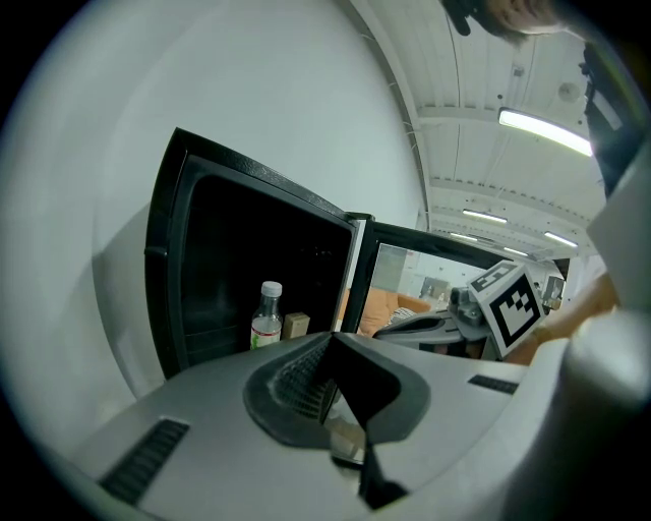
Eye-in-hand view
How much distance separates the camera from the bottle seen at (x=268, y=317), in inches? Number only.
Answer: 11.4
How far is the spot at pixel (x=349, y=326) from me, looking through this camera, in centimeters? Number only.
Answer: 36.0
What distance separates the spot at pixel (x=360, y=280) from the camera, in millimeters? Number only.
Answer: 351
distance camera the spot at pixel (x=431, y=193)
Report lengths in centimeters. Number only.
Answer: 328.6
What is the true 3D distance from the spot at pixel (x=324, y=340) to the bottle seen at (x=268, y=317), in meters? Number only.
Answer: 0.241
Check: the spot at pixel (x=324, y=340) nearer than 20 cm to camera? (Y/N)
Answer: Y
